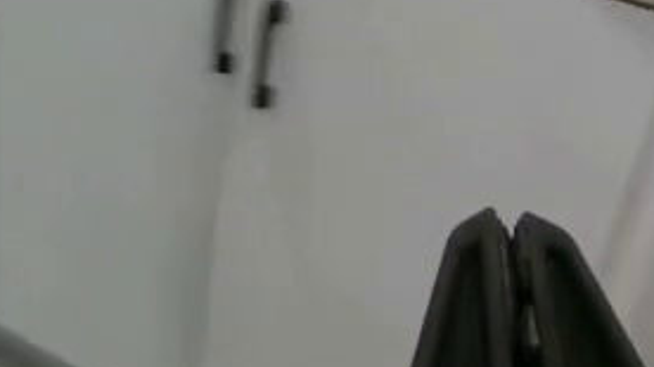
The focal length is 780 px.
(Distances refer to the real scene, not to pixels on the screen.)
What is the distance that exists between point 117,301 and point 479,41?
632 millimetres

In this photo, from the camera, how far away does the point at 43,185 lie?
43.25 inches

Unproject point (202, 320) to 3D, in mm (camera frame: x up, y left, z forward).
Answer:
(-174, 151, 989)

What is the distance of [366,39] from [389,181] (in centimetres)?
13.8

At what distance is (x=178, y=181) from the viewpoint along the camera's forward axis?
94.9cm

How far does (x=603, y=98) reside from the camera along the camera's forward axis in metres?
0.632

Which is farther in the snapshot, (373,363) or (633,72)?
(373,363)

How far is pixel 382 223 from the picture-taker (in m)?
0.792

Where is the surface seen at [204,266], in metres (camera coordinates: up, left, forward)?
(-0.103, 0.142, 0.960)

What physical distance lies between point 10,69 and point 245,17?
15.70 inches

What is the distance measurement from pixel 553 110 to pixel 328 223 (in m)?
0.281

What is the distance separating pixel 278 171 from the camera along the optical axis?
2.805 ft

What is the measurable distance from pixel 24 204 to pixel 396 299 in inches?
23.05

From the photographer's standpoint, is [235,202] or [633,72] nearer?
[633,72]

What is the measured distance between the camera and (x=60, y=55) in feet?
3.329

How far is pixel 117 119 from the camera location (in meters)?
0.983

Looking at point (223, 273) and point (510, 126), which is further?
point (223, 273)

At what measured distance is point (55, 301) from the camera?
1.154m

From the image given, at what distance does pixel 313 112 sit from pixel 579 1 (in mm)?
292

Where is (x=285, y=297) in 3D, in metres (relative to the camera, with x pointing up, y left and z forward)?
(-0.132, 0.045, 0.897)

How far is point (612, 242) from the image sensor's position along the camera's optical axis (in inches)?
25.82
